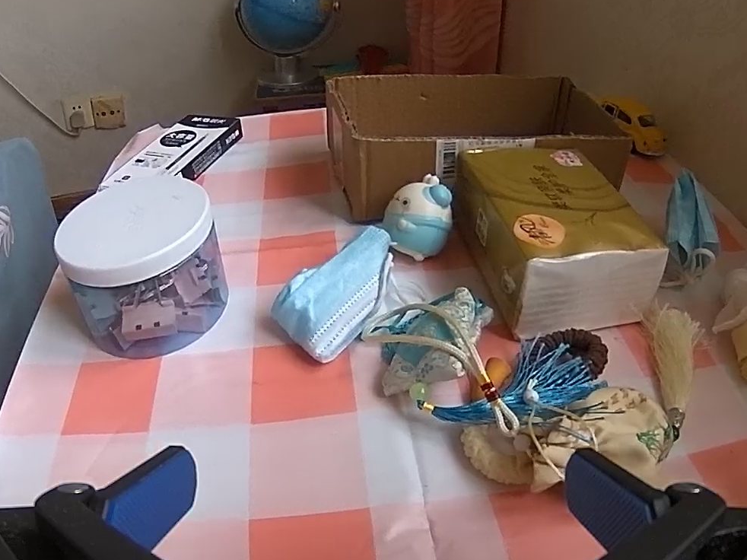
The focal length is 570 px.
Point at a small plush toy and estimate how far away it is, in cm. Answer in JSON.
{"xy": [421, 218], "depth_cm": 35.8}
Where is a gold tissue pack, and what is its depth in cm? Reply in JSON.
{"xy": [556, 233], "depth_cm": 30.5}
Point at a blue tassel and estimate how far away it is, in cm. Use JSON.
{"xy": [510, 397], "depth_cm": 27.3}
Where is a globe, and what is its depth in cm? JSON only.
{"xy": [286, 13], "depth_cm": 102.8}
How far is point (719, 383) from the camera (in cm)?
29.7
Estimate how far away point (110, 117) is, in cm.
127.8
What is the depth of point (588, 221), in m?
0.314
